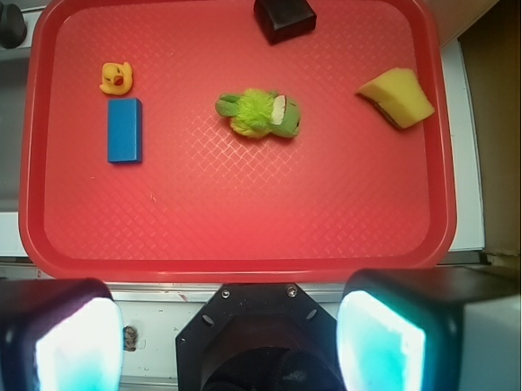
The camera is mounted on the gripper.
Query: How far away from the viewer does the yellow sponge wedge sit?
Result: That's 25.5cm.
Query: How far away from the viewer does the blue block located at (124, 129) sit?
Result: That's 28.5cm.
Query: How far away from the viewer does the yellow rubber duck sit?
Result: That's 28.1cm.
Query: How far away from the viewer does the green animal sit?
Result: That's 25.6cm.
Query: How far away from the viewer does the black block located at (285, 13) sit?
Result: That's 27.6cm.
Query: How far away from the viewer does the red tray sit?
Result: That's 28.4cm.
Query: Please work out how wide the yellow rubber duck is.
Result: It's about 2.9cm across.
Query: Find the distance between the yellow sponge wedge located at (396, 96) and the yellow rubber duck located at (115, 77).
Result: Around 25.9cm.
